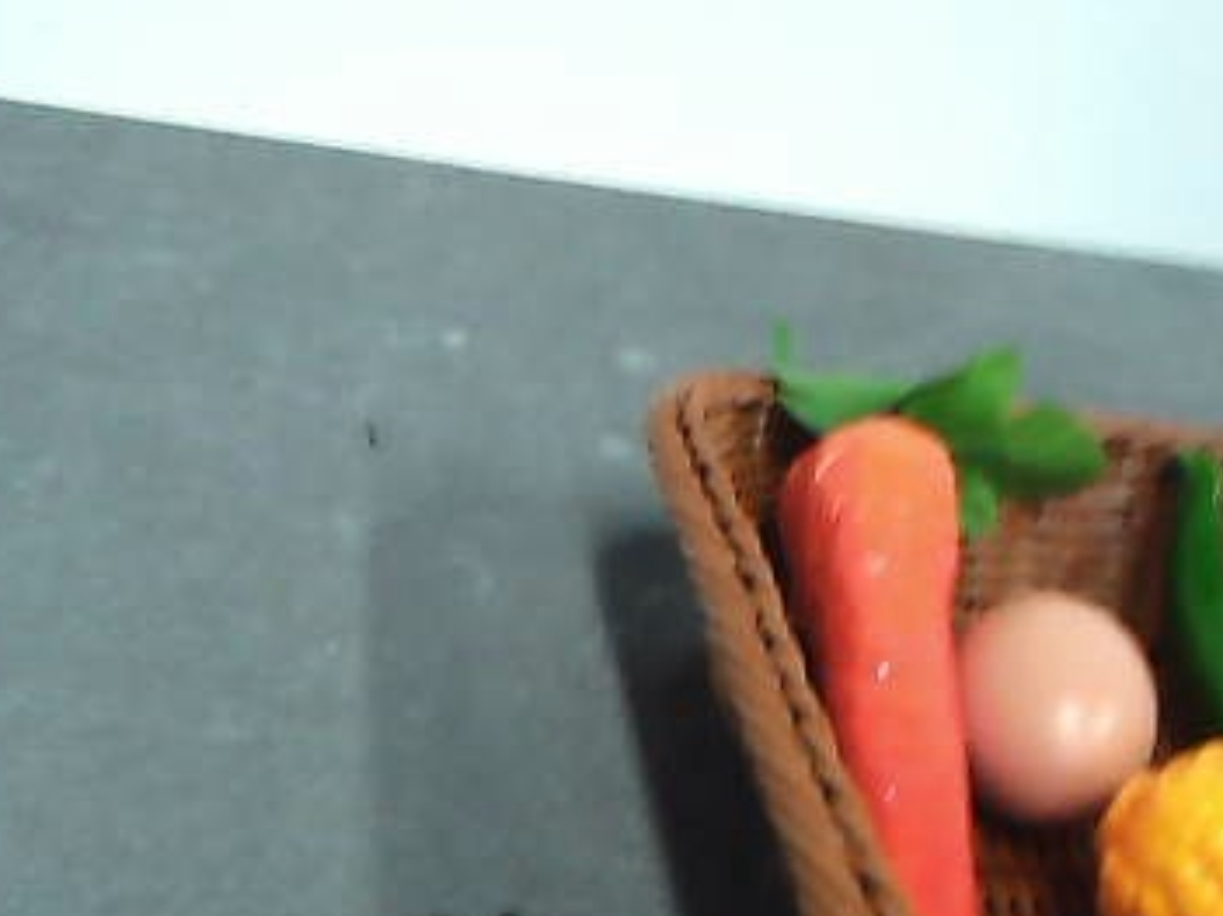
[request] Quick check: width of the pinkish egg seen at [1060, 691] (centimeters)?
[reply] Best guess: 4.0 centimeters.
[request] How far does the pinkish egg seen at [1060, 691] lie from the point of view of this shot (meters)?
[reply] It's 0.323 meters away.
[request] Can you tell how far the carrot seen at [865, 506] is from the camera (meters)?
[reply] Approximately 0.345 meters.
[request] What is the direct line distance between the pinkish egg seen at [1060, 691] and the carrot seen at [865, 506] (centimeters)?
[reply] roughly 5.6 centimeters
